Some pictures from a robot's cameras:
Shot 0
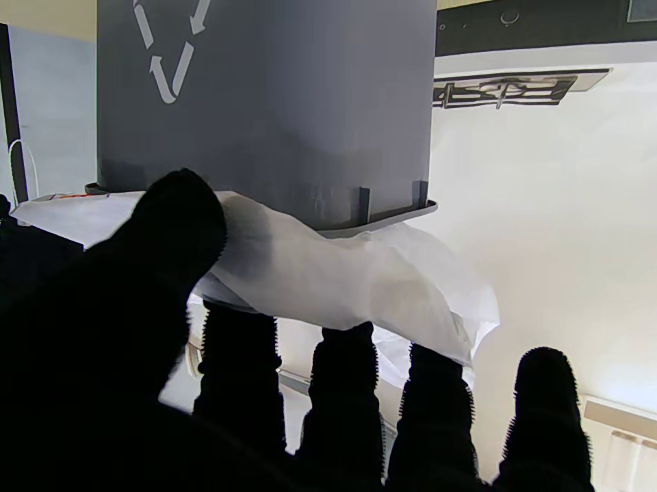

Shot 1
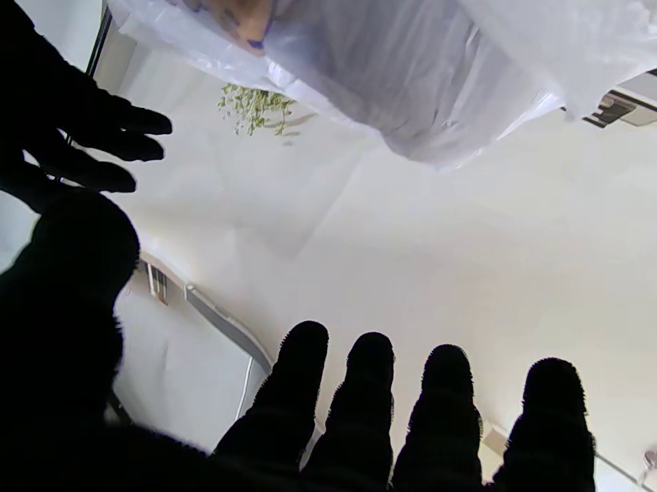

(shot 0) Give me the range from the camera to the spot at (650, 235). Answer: about 470 mm
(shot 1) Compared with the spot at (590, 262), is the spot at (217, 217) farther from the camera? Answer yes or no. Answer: yes
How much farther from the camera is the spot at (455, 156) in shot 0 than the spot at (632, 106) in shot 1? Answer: 112 mm
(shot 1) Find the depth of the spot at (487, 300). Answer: about 494 mm
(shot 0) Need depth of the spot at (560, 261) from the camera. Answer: about 512 mm
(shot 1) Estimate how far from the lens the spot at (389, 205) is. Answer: about 540 mm
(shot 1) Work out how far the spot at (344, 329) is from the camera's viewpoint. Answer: about 540 mm
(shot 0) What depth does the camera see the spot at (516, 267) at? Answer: about 536 mm
